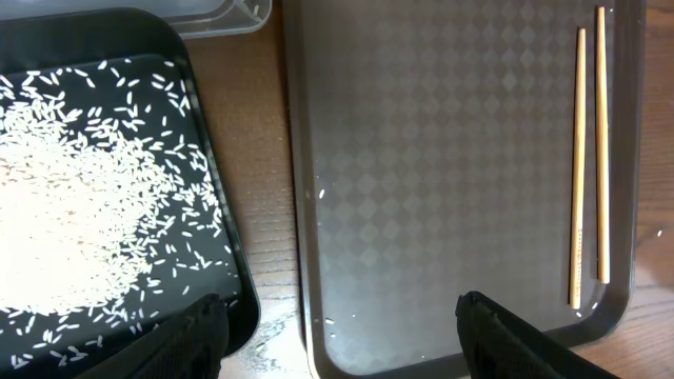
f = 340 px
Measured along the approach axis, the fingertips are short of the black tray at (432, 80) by 190 mm.
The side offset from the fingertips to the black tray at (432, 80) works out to 68 mm to the right.
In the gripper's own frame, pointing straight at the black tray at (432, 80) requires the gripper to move up.
